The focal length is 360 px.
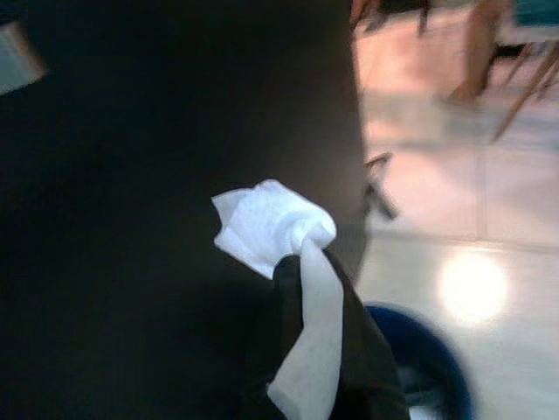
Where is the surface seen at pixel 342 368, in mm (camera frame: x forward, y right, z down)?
(66, 11, 30)

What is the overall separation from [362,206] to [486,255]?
352 mm

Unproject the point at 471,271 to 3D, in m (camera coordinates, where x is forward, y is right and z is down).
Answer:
(0.919, 0.489, 0.166)

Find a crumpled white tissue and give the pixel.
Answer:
(274, 222)

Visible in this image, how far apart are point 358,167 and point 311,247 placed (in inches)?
32.37

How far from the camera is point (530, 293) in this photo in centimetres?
85.4

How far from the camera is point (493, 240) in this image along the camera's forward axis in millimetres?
965

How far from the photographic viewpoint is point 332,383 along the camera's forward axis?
0.217 feet

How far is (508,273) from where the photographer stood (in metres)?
0.90

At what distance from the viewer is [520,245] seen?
938mm

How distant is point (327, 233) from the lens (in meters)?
0.11

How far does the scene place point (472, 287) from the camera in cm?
89.1

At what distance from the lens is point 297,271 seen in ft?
0.27
